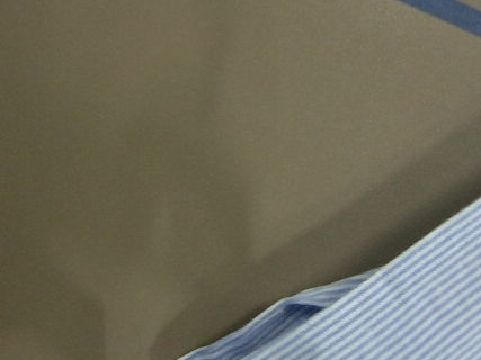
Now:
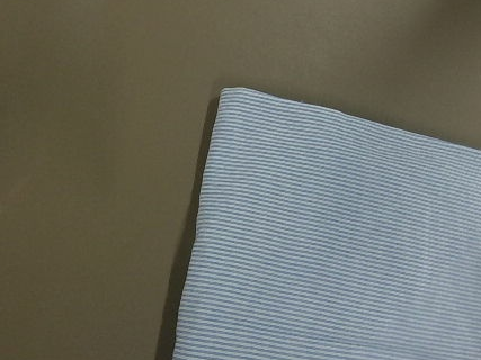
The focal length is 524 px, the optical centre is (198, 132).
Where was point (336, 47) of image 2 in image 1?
out of view
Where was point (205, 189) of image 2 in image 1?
out of view
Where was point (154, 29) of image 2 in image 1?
out of view
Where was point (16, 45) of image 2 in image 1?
out of view
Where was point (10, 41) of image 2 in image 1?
out of view
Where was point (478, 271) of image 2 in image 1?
out of view
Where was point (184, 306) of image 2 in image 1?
out of view
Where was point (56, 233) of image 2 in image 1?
out of view
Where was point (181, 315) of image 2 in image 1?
out of view
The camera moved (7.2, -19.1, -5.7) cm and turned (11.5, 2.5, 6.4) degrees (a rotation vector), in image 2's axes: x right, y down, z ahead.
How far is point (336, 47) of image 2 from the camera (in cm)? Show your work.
In image 1: out of view, so can't triangulate
Depth by eye ≈ 35.4 cm
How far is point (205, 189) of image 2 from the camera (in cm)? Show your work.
In image 1: out of view, so can't triangulate
Depth by eye ≈ 30.5 cm
